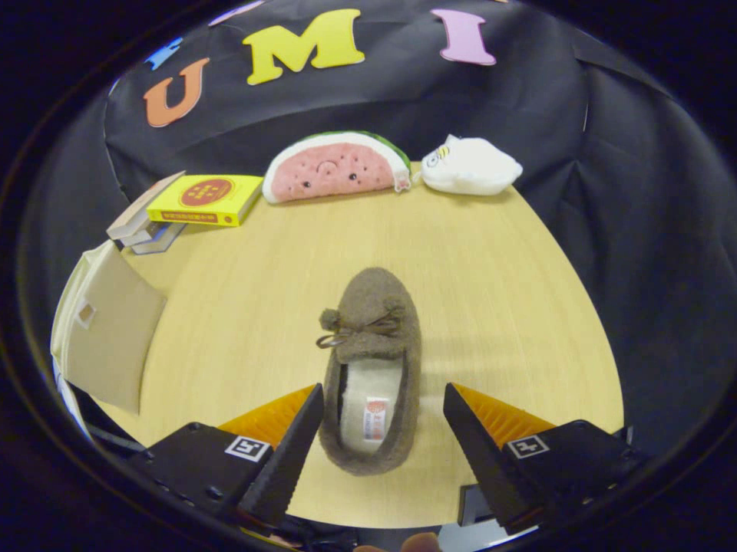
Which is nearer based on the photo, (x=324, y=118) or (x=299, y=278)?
(x=299, y=278)

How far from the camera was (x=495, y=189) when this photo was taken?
38.6 cm

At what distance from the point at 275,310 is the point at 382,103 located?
2.170 ft

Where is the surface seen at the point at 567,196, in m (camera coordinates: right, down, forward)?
(0.640, -0.306, 0.567)

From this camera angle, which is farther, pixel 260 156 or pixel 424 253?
pixel 260 156

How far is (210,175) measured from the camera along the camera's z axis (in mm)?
502

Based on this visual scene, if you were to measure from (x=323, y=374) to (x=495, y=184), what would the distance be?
434mm

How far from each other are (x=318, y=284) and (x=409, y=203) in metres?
0.242

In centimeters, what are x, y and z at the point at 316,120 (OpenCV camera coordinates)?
(-16.4, -51.8, 57.1)

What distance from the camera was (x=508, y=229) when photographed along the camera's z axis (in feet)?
1.166

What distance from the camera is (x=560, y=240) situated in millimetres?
617

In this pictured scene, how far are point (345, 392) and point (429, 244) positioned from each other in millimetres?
252

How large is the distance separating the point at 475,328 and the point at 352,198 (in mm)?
349

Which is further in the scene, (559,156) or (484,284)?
(559,156)

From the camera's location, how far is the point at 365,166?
418mm

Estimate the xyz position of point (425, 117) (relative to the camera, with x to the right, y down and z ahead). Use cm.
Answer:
(15.0, -52.4, 55.3)

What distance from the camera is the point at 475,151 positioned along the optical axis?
0.367 m

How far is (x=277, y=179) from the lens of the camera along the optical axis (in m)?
0.434

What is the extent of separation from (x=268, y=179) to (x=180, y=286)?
0.964ft

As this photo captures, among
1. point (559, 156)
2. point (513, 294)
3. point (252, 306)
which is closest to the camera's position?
point (513, 294)

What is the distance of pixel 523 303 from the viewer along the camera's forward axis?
0.257 m

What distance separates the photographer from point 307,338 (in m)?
0.264

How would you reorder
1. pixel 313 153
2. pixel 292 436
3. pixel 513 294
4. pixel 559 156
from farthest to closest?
pixel 559 156 → pixel 313 153 → pixel 513 294 → pixel 292 436
